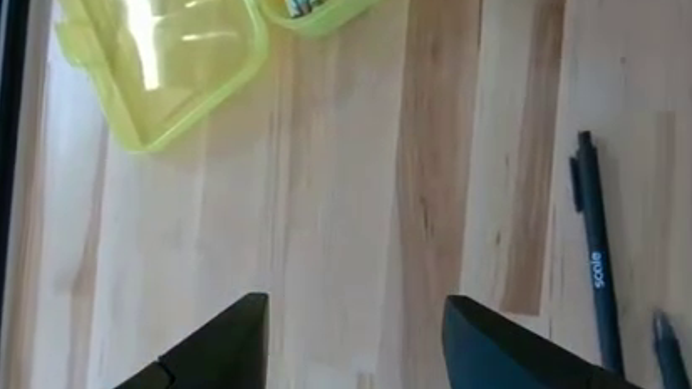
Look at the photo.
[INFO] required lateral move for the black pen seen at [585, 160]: right
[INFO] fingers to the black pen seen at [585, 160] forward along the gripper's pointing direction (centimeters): 19
